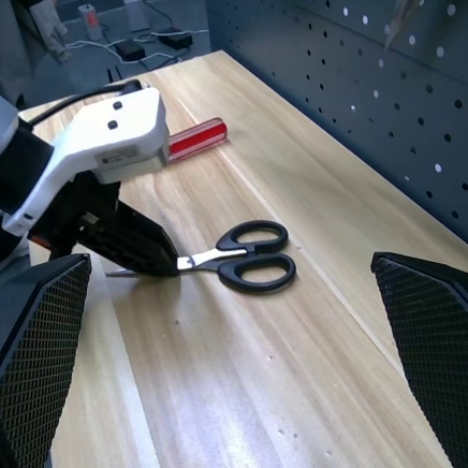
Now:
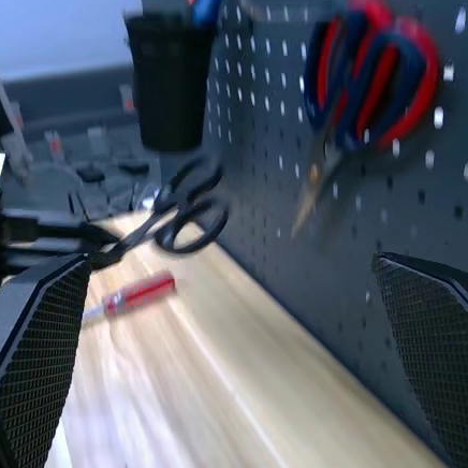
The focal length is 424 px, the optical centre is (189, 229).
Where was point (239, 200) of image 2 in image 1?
[309, 24]
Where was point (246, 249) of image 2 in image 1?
[313, 91]
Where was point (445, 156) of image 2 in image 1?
out of view
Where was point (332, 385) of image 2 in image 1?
[420, 239]
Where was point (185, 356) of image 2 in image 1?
[240, 209]
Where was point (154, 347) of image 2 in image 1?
[204, 199]
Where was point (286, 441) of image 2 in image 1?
[362, 297]
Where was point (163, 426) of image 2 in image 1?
[217, 279]
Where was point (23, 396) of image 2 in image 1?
on the gripper
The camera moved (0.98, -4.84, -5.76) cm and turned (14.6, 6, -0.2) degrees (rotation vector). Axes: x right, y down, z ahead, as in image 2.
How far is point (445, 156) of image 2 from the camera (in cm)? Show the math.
In image 1: out of view, so can't triangulate
Depth by eye ≈ 22.3 cm
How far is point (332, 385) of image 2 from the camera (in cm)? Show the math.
In image 1: (420, 239)
Lens distortion: small
Without the rotation = (420, 239) rotated by (-14.6, -6, 0.2) degrees = (373, 348)
Shift in x = 373 - 332 = 41 px
Pixels from centre = 373 - 189 = 184 px
Depth = (focal length · move right - pixels from centre · move ahead) / shift = (424 · 0.98 - 184 · (-5.76)) / 41 = (415.52 - (-1059.84)) / 41 = 1475.36 / 41 = 36.0 cm
